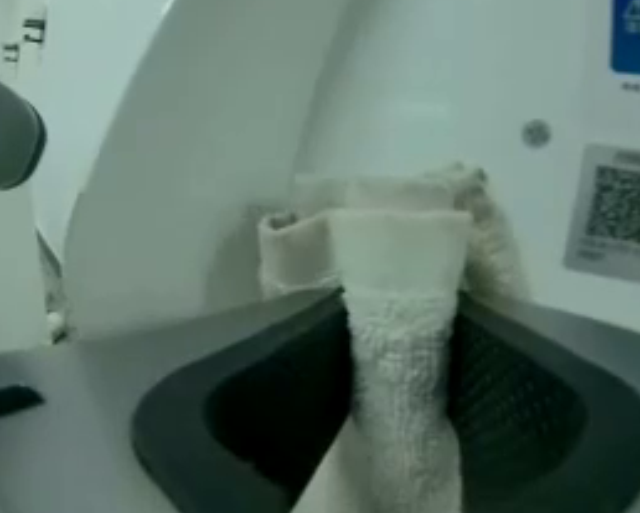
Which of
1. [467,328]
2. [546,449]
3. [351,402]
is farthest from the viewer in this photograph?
[351,402]

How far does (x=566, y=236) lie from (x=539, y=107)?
1.67 inches

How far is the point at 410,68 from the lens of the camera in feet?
0.403

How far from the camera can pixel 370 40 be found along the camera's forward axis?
0.130m

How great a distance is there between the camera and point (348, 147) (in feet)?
0.465

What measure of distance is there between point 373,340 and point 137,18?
33.68 inches

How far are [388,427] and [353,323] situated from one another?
1.30 inches

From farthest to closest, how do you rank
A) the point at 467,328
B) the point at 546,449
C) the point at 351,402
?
the point at 351,402 > the point at 467,328 > the point at 546,449

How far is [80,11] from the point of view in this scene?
954 mm

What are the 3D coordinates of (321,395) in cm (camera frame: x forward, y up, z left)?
(9.7, -3.4, 0.0)

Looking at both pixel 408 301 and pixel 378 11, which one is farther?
pixel 378 11

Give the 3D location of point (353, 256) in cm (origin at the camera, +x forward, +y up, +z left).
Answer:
(9.8, 0.0, -0.8)

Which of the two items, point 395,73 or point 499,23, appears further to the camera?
point 395,73

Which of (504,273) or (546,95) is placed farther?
(504,273)

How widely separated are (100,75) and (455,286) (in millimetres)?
1060

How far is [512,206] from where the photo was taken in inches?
4.65

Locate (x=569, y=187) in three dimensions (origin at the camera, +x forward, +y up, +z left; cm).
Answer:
(9.9, 1.7, -7.6)

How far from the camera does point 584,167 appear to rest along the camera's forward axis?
3.73 inches

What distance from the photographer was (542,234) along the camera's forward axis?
10.9 cm

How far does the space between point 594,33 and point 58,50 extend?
1655mm

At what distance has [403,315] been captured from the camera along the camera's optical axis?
9.3cm

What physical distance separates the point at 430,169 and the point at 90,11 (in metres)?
1.230

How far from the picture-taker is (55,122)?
4.014ft
